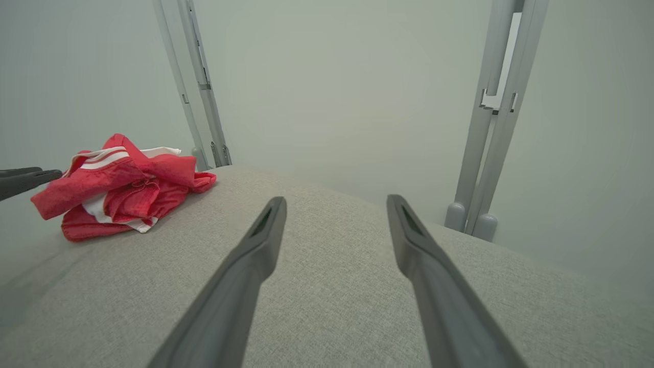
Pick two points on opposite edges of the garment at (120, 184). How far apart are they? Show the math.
Actual size ≈ 12.3 cm
Edges: (97, 150), (150, 228)
Apparent size = √((150 - 97)² + (228 - 150)²) = 94 px
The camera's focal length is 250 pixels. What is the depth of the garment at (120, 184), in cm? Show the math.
Depth = focal length × actual size / apparent size = 250 × 12.3 / 94 = 32.7 cm
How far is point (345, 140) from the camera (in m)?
0.744
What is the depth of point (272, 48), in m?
0.778
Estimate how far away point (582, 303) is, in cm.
22.3
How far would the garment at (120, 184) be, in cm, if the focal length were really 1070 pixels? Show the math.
Depth = focal length × actual size / apparent size = 1070 × 12.3 / 94 = 140.0 cm
